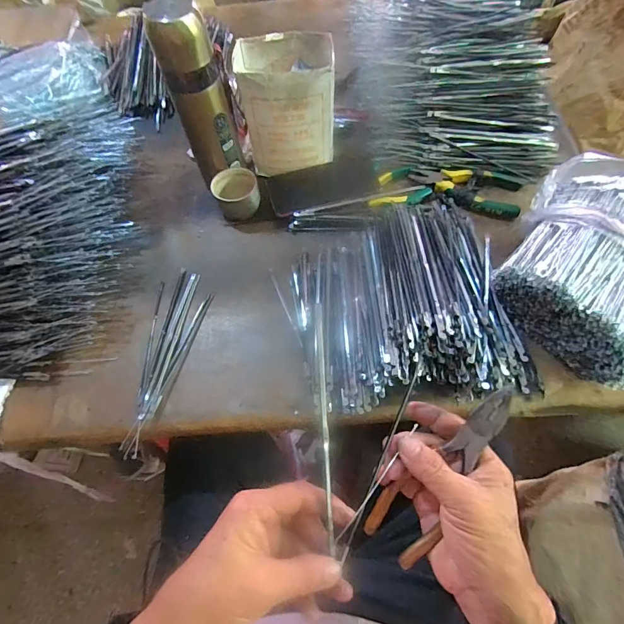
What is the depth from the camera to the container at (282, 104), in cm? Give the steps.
Opposite edges: (282, 32), (281, 175)
True size across the view: about 19.7 cm
Size in pixels = sqrt((282 - 281)^2 + (175 - 32)^2) = 143 px
Focal length: about 390 px
Depth = focal length * true size / size in pixels = 390 * 19.7 / 143 = 53.7 cm
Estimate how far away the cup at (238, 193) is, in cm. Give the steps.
Opposite edges: (235, 166), (235, 221)
True size across the view: about 8.0 cm
Size in pixels = 221 - 166 = 55 px
Depth = focal length * true size / size in pixels = 390 * 8.0 / 55 = 56.7 cm
